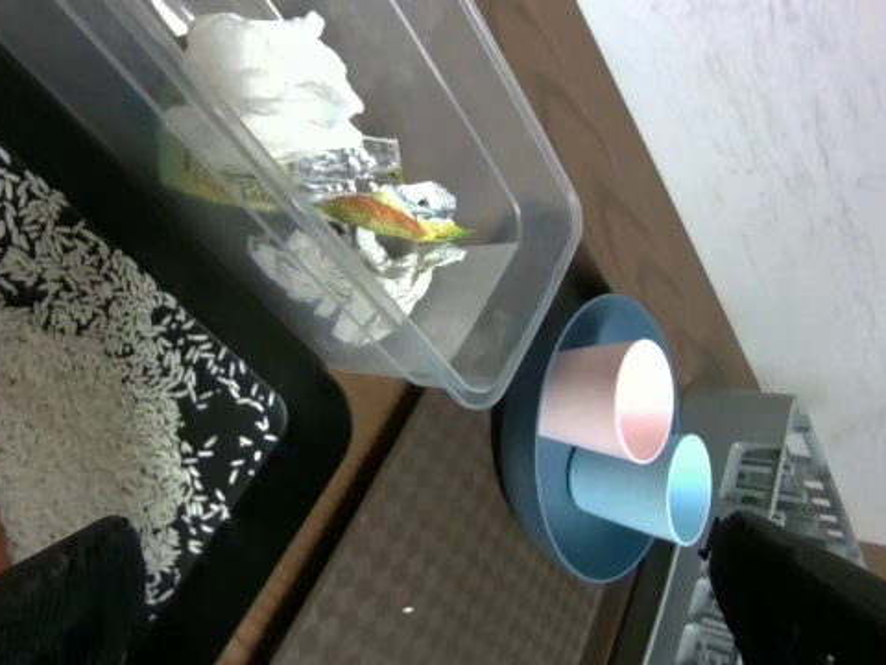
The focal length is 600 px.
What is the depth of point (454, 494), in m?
0.378
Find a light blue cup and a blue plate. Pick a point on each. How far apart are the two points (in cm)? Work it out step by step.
Light blue cup: at (652, 497), depth ≈ 39.7 cm
Blue plate: at (598, 547), depth ≈ 44.4 cm
Gap in the image plane ≈ 5.4 cm
Depth gap = 44.4 - 39.7 = 4.7 cm
Distance = √(gap in the image plane² + depth gap²) = √(5.4² + 4.7²) = 7.2 cm
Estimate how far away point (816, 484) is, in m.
0.661
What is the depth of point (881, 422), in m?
0.746
